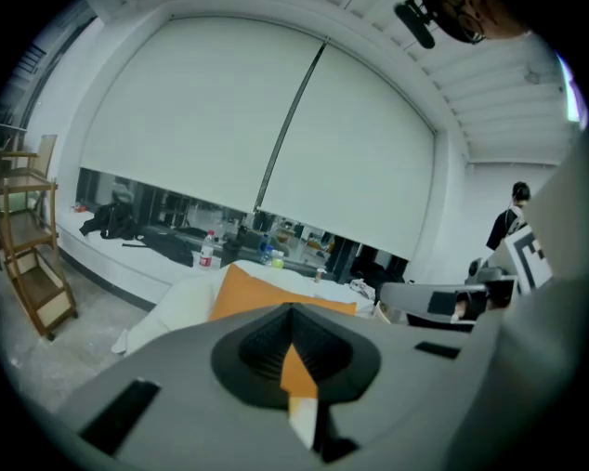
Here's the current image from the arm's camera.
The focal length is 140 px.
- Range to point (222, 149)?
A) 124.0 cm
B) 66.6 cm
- B
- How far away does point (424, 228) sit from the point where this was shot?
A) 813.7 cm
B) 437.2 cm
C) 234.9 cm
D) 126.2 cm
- D
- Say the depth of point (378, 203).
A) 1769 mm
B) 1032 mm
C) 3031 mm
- B
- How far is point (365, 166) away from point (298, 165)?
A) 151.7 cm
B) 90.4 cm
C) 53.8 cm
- C
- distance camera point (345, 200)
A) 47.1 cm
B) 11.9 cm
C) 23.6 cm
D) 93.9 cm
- D
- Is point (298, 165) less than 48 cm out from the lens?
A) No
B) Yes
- A
